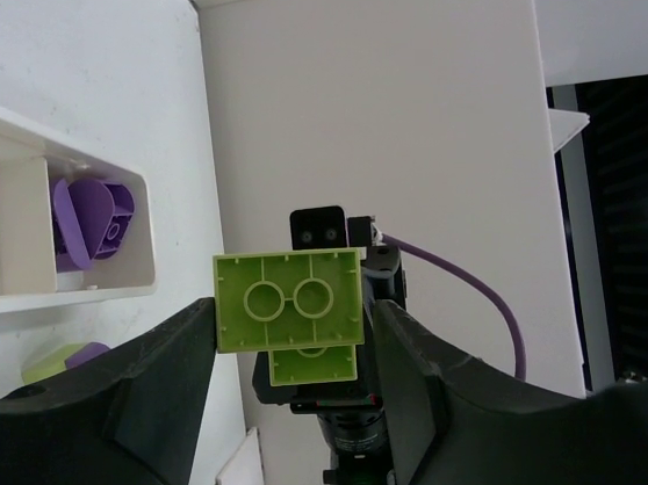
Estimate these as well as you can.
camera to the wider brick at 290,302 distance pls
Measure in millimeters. 150 millimeters
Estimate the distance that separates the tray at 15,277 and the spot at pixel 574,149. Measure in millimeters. 4271 millimeters
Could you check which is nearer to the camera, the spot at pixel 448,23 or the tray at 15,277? The tray at 15,277
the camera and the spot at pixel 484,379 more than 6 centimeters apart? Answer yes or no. Yes
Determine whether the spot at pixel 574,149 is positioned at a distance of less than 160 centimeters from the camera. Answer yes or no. No
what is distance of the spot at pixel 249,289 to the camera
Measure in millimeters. 145 millimeters
